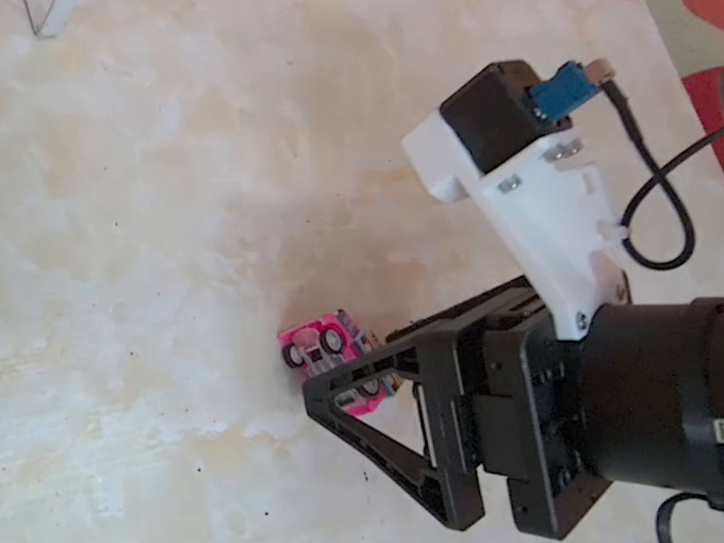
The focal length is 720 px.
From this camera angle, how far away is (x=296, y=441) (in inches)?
13.79

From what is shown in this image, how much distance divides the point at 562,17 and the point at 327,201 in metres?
0.283

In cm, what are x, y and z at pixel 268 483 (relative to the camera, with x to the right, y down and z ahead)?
(-4.3, 8.9, 33.5)

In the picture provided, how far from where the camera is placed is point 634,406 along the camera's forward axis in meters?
0.276

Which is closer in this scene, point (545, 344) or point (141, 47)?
point (545, 344)

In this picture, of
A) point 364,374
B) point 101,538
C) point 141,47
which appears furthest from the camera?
point 141,47

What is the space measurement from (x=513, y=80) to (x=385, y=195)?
0.146 meters

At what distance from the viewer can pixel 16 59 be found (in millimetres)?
306

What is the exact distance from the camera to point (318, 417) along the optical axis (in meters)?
0.336

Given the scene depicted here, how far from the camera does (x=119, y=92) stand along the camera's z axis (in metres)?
0.339

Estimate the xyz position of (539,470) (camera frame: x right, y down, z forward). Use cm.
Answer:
(5.0, 5.9, 27.4)

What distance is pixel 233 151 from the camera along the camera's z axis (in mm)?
375

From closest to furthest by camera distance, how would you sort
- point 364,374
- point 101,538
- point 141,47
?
1. point 101,538
2. point 364,374
3. point 141,47

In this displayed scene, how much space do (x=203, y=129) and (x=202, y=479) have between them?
0.163m

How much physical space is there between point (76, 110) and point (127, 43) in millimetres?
51

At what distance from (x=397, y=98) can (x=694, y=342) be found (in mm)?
238

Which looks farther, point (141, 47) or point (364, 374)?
point (141, 47)

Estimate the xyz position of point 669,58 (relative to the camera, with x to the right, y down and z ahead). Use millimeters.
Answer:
(218, -157, 664)

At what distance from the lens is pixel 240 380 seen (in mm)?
340

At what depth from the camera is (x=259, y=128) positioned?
15.35 inches

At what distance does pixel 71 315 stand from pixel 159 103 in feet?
0.388

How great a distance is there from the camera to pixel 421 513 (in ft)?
1.261

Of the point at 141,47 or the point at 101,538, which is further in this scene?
the point at 141,47
